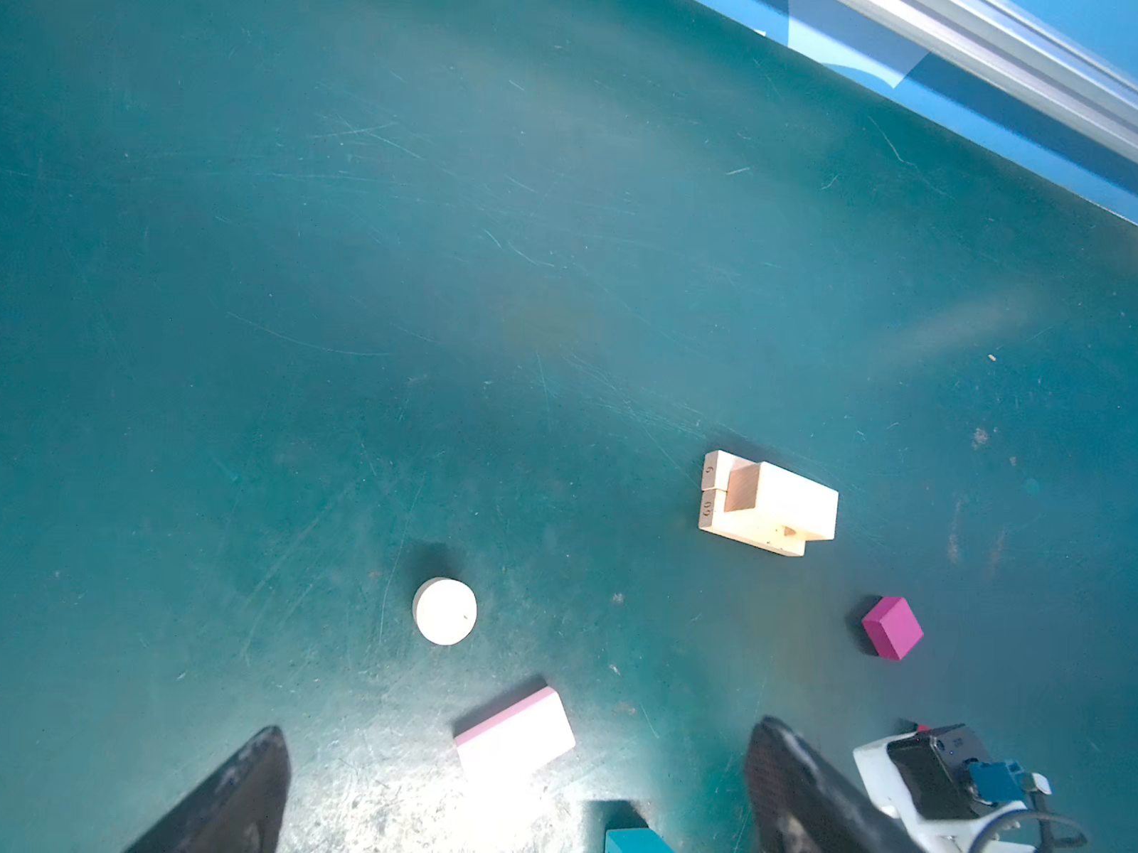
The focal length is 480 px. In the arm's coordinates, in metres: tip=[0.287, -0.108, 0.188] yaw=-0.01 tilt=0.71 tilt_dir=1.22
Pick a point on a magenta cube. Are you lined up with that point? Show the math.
Magenta cube: at (892, 628)
Going straight down, the gripper lands at: (419, 636)
Error right in the picture ≈ 0.325 m
Error up in the picture ≈ -0.004 m
Picture right, in the arm's axes = (cos(yaw), sin(yaw)) = (cos(-0.01), sin(-0.01)) = (1.000, -0.010)
Picture up, in the arm's axes = (-sin(yaw), cos(yaw)) = (0.010, 1.000)
Move = error right × picture right + error up × picture up = 0.325 × (1.000, -0.010) + (-0.004) × (0.010, 1.000) = (0.325, -0.007) m
Target = tip + move = (0.287, -0.108) + (0.325, -0.007) = (0.612, -0.115) m
Distance to move = √(0.325² + (-0.007)²) = 0.325 m
Lined up (within 0.02 m)? 0.325 ≥ 0.02, so no
